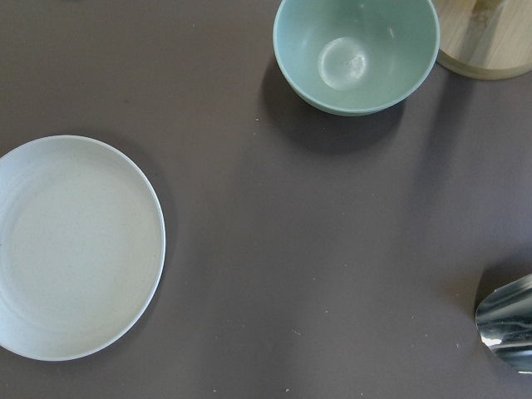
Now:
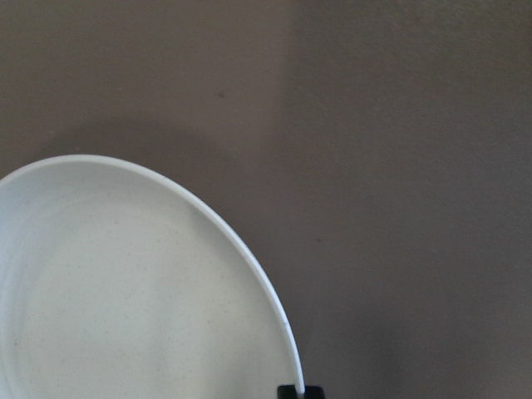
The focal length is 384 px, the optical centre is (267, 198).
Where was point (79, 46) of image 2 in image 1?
[64, 66]
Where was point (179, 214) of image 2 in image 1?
[95, 152]
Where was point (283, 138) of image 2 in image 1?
[153, 125]
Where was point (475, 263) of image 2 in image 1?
[225, 191]
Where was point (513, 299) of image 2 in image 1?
[237, 209]
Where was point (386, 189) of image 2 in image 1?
[194, 154]
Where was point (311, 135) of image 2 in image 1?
[166, 126]
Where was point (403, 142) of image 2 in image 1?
[204, 136]
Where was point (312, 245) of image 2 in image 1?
[156, 176]
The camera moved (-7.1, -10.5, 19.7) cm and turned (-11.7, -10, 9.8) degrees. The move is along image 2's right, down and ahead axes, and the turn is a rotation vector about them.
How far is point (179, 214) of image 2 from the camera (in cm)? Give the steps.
In image 1: (95, 152)
Lens distortion: small
Without the rotation = (95, 152) rotated by (11.7, 10, -9.8) degrees = (154, 99)
Disparity in y = 99 - 214 = -115 px
Pixels from centre = 99 - 198 = -99 px
Depth = (focal length * move down - pixels from centre * move ahead) / disparity = (384 * (-10.5) - (-99) * 19.7) / (-115) = (-4032 - (-1950.3)) / (-115) = -2081.7 / (-115) = 18.1 cm
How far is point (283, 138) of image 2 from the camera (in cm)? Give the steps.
In image 1: (153, 125)
Lens distortion: small
Without the rotation = (153, 125) rotated by (11.7, 10, -9.8) degrees = (201, 60)
Disparity in x = 201 - 283 = -82 px
Pixels from centre = 201 - 267 = -66 px
Depth = (focal length * move right - pixels from centre * move ahead) / disparity = (384 * (-7.1) - (-66) * 19.7) / (-82) = (-2726.4 - (-1300.2)) / (-82) = -1426.2 / (-82) = 17.4 cm
